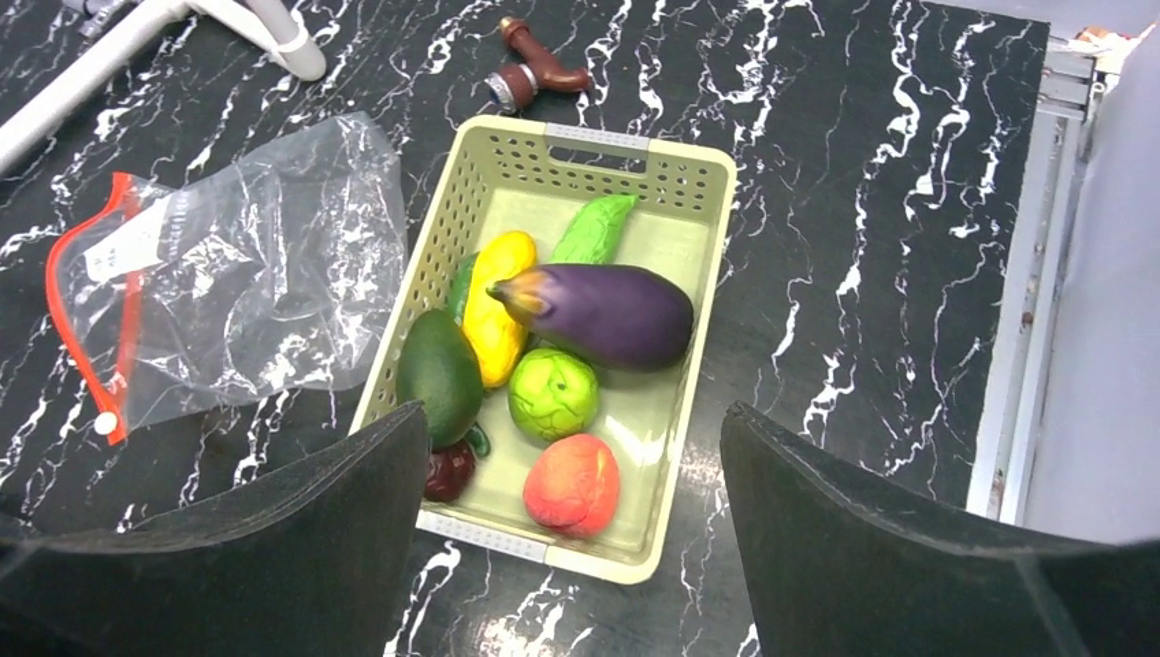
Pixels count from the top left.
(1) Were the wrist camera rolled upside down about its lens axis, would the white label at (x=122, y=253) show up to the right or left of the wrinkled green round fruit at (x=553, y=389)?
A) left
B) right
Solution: B
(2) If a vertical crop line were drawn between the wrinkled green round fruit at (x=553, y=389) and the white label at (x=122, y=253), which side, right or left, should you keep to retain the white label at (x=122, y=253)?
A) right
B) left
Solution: B
